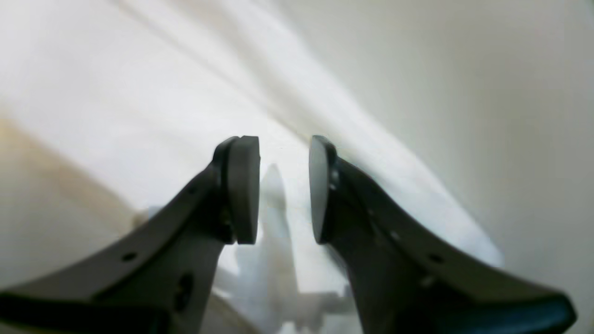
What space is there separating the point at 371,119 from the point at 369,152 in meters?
0.027

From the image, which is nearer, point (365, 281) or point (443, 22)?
point (365, 281)

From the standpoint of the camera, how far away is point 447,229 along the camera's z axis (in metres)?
0.212

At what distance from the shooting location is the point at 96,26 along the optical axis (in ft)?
0.521

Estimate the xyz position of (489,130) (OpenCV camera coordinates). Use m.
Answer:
(0.169, -0.032, 0.223)

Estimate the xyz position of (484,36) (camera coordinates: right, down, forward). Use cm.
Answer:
(16.8, -11.8, 22.6)

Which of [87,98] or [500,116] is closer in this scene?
[87,98]

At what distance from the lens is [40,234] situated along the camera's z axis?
0.152 metres

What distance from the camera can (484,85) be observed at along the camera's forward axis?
22.4 centimetres

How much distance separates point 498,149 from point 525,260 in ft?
0.335

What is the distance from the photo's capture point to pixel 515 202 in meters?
0.224

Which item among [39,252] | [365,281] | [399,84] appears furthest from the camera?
[399,84]

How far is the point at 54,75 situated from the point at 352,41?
203mm

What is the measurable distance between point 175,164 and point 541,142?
1.038ft

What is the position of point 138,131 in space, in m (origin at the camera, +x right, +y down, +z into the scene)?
(-0.103, -0.024, 0.164)

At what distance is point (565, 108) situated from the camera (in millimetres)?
245

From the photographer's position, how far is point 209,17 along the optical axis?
0.570 feet

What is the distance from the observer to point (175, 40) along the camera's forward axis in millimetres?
170

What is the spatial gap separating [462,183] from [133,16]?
276 mm

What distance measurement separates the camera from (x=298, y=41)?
0.191 metres

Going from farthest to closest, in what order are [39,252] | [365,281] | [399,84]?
[399,84], [39,252], [365,281]

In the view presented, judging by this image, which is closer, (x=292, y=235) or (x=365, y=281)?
(x=365, y=281)

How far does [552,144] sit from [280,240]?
10.62 inches
